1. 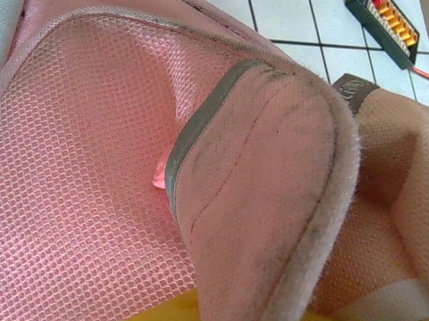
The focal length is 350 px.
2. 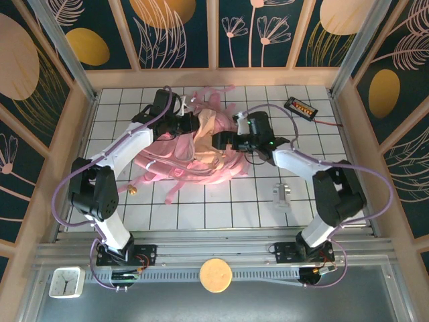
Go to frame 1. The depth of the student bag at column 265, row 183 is 3.0 inches.
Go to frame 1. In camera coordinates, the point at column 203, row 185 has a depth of 3.9 inches.
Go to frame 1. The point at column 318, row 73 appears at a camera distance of 16.4 inches.
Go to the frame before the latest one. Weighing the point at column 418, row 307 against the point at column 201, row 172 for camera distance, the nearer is the point at column 418, row 307.
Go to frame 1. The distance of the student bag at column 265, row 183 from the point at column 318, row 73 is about 14.7 inches.
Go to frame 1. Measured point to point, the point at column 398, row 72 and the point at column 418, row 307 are 20.9 inches apart.
